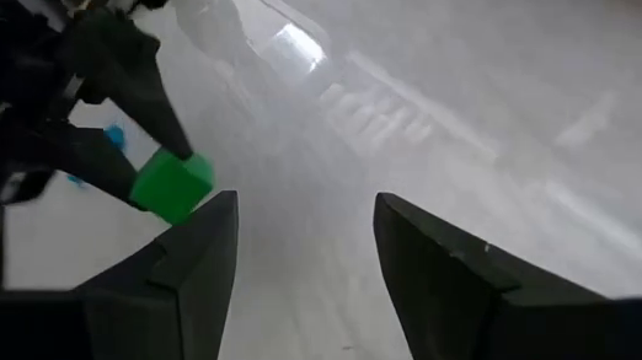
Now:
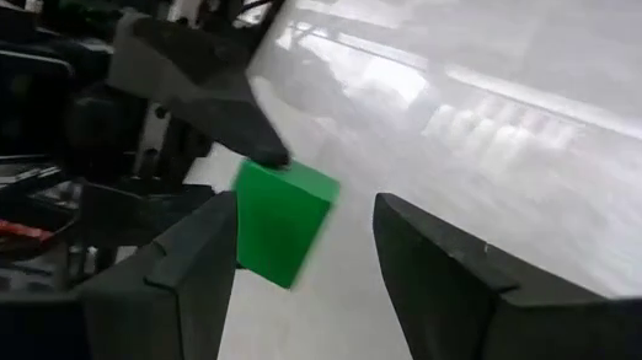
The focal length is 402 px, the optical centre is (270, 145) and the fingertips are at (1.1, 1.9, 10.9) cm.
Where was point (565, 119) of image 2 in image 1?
[430, 119]
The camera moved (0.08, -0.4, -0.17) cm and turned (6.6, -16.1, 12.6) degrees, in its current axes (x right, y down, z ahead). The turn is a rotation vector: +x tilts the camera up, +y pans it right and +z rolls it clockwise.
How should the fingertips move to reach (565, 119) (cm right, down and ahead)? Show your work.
Same point in image 1: (430, 119)
Lens distortion: small
Corrected for the turn = (430, 119) rotated by (-6.6, 16.1, -12.6) degrees = (573, 111)
Parallax in x = 573 - 565 = 8 px, too small to triangulate
Depth ≈ 22.1 cm
Right of the camera ≈ 16.4 cm
Down from the camera ≈ -1.4 cm
From the fingertips = (right, down, depth) - fingertips = (16.4, -1.4, 22.1) - (1.1, 1.9, 10.9) = (15.3, -3.3, 11.2) cm
Is that point where the fingertips would close? no
